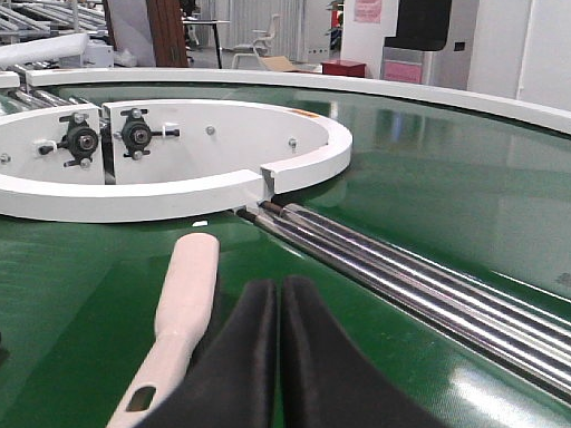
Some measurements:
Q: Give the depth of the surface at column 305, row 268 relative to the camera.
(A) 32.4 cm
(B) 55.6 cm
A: B
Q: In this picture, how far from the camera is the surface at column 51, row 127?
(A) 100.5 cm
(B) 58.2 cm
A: A
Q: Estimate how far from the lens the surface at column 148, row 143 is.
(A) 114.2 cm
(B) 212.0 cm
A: A
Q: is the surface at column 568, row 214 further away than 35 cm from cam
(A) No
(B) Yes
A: B
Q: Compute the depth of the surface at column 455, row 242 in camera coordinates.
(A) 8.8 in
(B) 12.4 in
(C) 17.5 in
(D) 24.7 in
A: D
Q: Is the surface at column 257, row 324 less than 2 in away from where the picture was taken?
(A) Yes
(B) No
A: B
